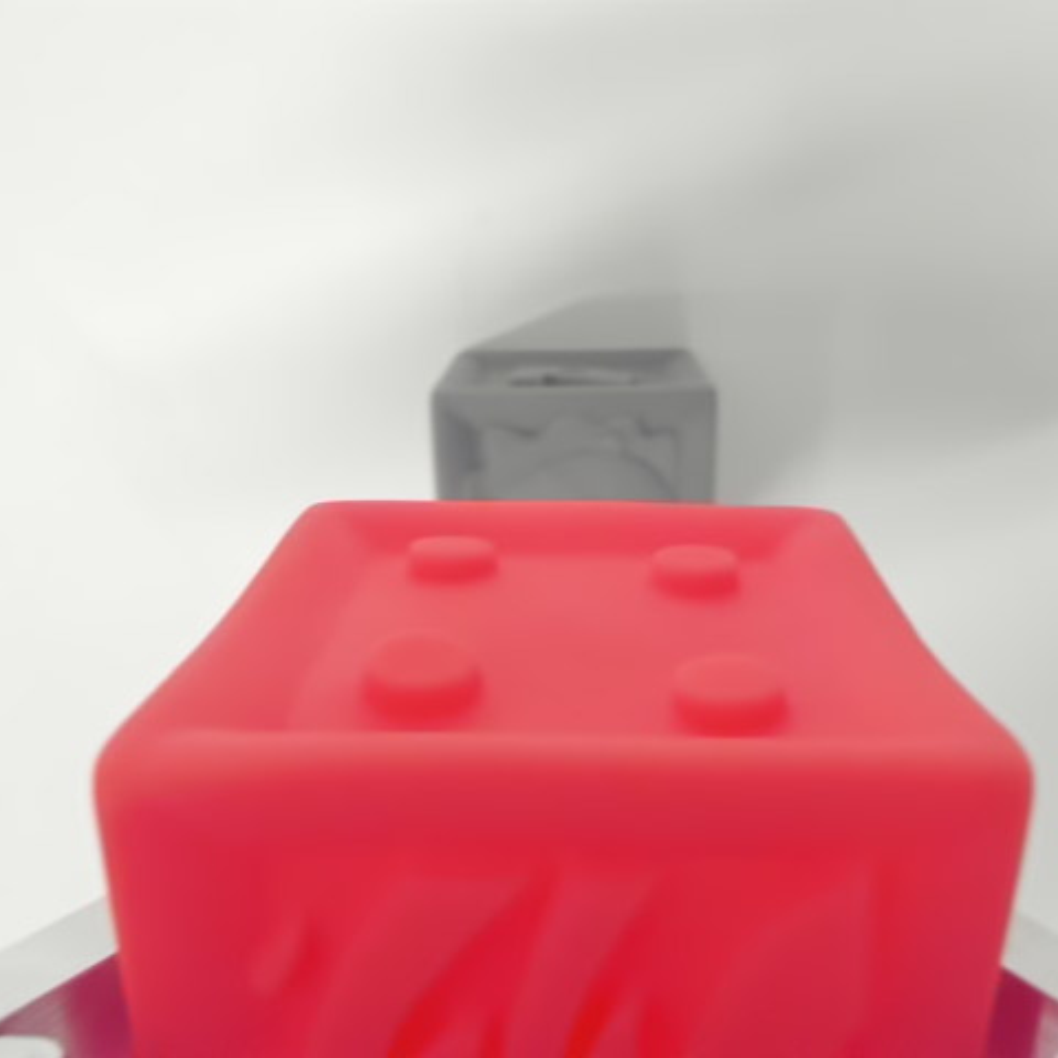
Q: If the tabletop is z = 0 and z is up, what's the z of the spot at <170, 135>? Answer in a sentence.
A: It's 0.000 m up.
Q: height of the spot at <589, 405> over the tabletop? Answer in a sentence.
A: It's 0.053 m up.
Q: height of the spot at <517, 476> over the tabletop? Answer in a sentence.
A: Its height is 0.053 m.
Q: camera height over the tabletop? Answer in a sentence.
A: It's 0.258 m up.
